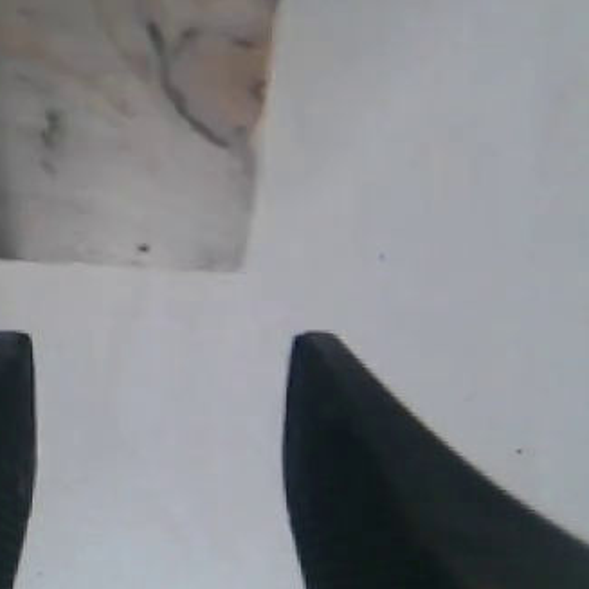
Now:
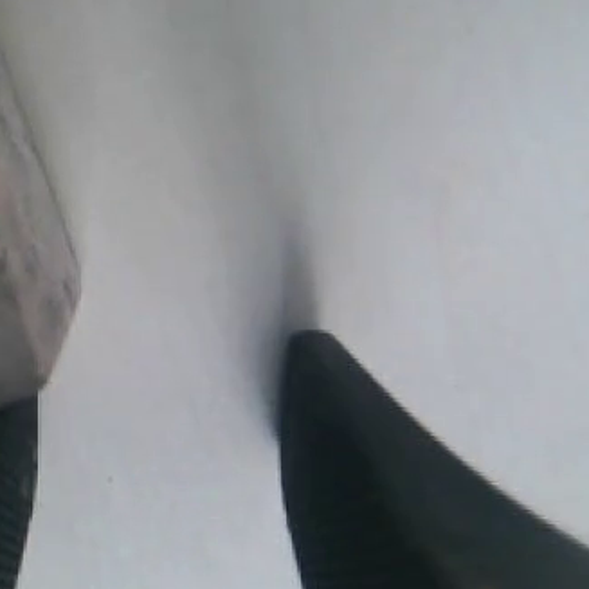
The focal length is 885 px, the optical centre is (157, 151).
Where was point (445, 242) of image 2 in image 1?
[552, 136]
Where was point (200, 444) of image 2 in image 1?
[313, 264]
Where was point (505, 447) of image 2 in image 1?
[554, 308]
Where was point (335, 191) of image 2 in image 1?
[475, 78]
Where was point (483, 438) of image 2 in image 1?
[539, 298]
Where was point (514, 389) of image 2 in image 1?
[574, 264]
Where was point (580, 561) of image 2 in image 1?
on the gripper
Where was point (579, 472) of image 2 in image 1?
out of view
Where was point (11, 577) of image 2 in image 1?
on the gripper
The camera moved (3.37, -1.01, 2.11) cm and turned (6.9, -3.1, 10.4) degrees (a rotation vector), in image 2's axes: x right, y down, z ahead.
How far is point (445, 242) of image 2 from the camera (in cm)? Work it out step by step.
Match in image 1: (552, 136)
Lens distortion: small
Without the rotation = (552, 136) rotated by (-6.9, 3.1, -10.4) degrees = (611, 166)
Shift in x = 611 - 445 = 166 px
Pixels from centre = 611 - 157 = 454 px
Depth = (focal length * move right - pixels from centre * move ahead) / shift = (885 * 3.37 - 454 * 2.11) / 166 = (2982.45 - 957.94) / 166 = 2024.51 / 166 = 12.2 cm
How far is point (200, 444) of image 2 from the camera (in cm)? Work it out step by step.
Match in image 1: (313, 264)
Lens distortion: small
Without the rotation = (313, 264) rotated by (-6.9, 3.1, -10.4) degrees = (395, 340)
Shift in x = 395 - 200 = 195 px
Pixels from centre = 395 - 157 = 238 px
Depth = (focal length * move right - pixels from centre * move ahead) / shift = (885 * 3.37 - 238 * 2.11) / 195 = (2982.45 - 502.18) / 195 = 2480.27 / 195 = 12.7 cm
